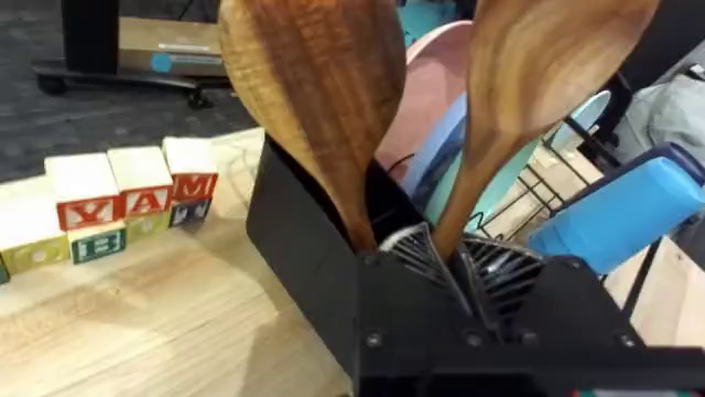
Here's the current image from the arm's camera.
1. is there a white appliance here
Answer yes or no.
no
2. Where along the depth axis is the pink plate, counting from the camera (inches)? Use a full sentence.
From the lens, the pink plate is about 14.6 inches away.
3. Point to a black holder, then give the depth in inches.
<286, 221>, 8.7 inches
4. From where this photo was taken, how far away is the spot at pixel <259, 270> (inches)? Use a full sentence.
Along the camera's viewing axis, the spot at pixel <259, 270> is 11.9 inches out.
